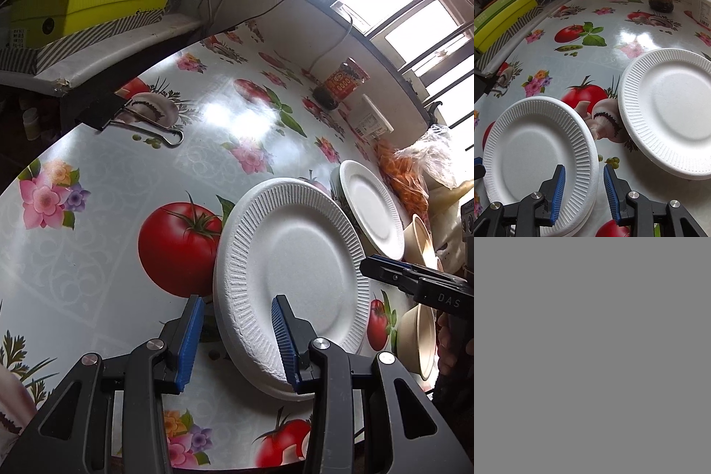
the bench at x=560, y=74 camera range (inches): 8.1
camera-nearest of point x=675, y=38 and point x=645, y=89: point x=645, y=89
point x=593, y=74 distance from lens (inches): 7.5
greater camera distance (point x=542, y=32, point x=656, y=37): point x=542, y=32
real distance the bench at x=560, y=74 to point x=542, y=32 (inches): 7.4
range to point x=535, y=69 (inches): 9.0
